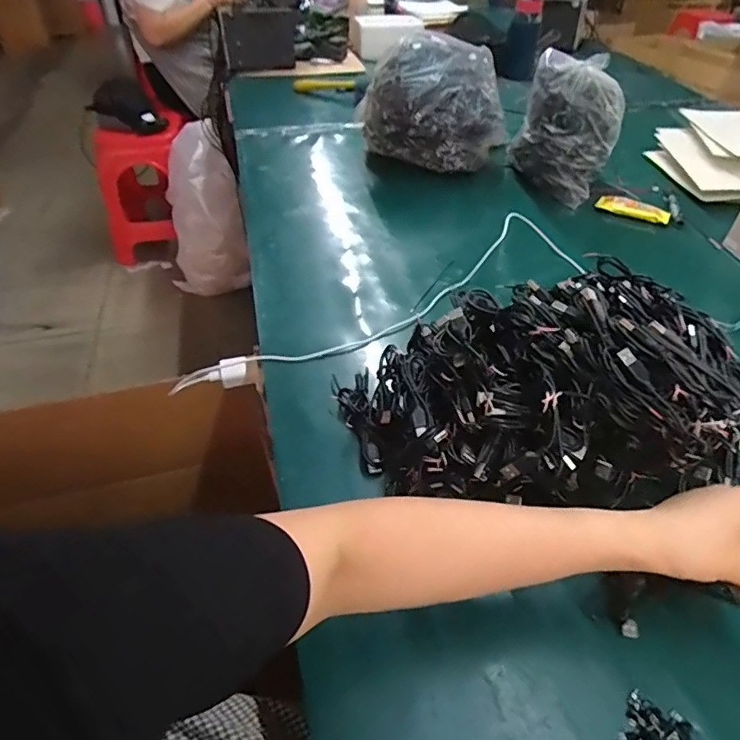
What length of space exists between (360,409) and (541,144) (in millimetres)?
621

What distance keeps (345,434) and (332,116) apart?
1037mm

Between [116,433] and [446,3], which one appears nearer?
[116,433]

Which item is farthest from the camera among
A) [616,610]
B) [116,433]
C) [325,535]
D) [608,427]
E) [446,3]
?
[446,3]

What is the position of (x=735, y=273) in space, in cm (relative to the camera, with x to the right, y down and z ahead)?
(55.1, -14.6, 78.3)

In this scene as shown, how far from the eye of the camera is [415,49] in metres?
0.893

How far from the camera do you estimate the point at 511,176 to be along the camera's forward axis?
105.5 centimetres

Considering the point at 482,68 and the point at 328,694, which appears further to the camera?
the point at 482,68

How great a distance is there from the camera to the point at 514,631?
39.4 centimetres

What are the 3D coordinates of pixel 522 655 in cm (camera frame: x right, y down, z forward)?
(11.3, 21.2, 38.3)

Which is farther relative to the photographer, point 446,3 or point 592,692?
point 446,3

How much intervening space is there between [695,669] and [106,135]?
1922mm

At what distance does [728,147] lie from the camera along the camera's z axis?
926mm

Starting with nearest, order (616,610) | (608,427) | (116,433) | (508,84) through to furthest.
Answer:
(616,610)
(608,427)
(116,433)
(508,84)

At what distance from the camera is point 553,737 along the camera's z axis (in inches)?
13.62

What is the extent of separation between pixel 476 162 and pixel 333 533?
2.859 feet

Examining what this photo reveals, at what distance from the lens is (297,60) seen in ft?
4.990

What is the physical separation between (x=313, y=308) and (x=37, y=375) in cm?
133.8

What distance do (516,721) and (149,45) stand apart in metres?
2.237

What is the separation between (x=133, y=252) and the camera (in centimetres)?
200.0

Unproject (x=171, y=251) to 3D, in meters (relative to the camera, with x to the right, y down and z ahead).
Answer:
(-0.742, -0.443, 2.014)

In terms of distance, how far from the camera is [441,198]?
105.5cm

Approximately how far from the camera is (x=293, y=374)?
1.967 feet
